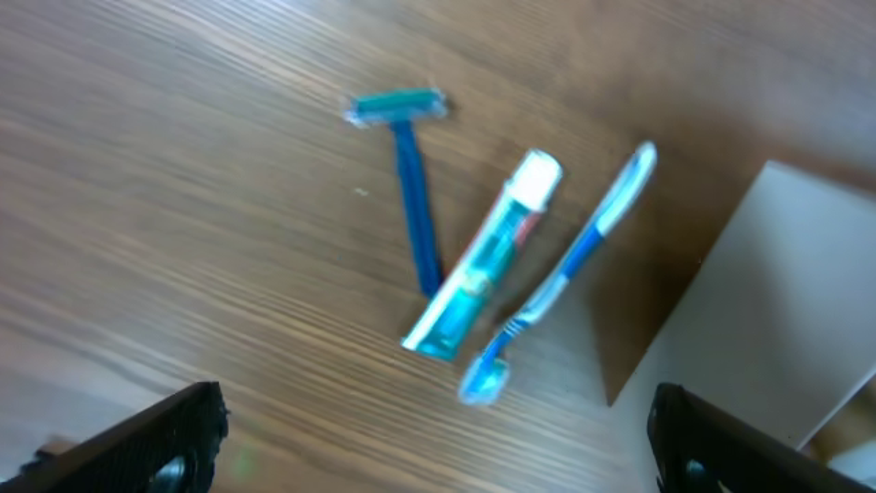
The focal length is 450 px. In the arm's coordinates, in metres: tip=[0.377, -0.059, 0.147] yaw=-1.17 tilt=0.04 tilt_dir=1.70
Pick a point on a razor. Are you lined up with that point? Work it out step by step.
Razor: at (408, 166)
Where the gripper would land: (451, 183)
Gap right in the image ≈ -0.022 m
Gap up in the image ≈ 0.010 m
Image right, in the arm's axes = (cos(yaw), sin(yaw)) = (cos(-1.17), sin(-1.17)) = (0.390, -0.921)
Image up, in the arm's axes = (-sin(yaw), cos(yaw)) = (0.921, 0.390)
Move = gap right × image right + gap up × image up = -0.022 × (0.390, -0.921) + 0.010 × (0.921, 0.390) = (0.001, 0.024) m
New position = tip + move = (0.377, -0.059) + (0.001, 0.024) = (0.378, -0.035) m
Length of the move = √(0.001² + 0.024²) = 0.024 m
Lined up (within 0.02 m)? 0.024 ≥ 0.02, so no
